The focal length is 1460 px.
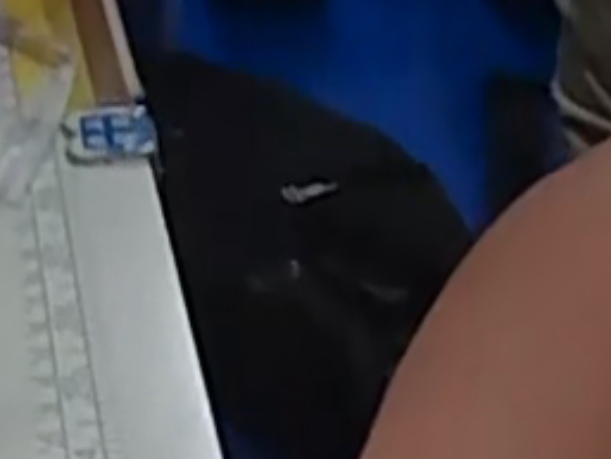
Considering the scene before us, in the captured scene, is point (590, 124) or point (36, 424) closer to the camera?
point (36, 424)

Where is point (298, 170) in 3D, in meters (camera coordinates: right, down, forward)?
(-0.003, -0.024, 0.590)

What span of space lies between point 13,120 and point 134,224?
0.217 feet

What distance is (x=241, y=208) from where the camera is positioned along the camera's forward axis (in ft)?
1.898

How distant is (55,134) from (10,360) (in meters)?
0.098

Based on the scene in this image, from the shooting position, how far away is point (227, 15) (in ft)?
3.157

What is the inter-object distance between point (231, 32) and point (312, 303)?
45.5cm

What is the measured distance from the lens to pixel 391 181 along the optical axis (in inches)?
24.42

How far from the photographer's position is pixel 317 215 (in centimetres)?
58.1

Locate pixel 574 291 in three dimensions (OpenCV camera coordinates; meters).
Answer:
(0.064, 0.015, 0.365)

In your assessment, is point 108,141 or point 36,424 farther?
point 108,141

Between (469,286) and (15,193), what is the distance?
0.143 metres

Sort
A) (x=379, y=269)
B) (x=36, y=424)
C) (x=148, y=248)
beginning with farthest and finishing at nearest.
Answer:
(x=379, y=269), (x=148, y=248), (x=36, y=424)

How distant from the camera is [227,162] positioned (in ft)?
1.913

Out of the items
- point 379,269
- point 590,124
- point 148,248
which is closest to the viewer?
point 148,248

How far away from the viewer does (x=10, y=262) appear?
41.4 cm

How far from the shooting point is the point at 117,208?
0.430 m

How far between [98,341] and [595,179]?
0.443 feet

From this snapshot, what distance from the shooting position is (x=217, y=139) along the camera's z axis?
1.931ft

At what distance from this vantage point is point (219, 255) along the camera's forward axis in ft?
1.875

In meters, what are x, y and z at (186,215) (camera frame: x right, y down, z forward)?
(-0.046, -0.006, 0.570)

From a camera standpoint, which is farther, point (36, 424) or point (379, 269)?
point (379, 269)

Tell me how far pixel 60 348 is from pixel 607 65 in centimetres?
33.1
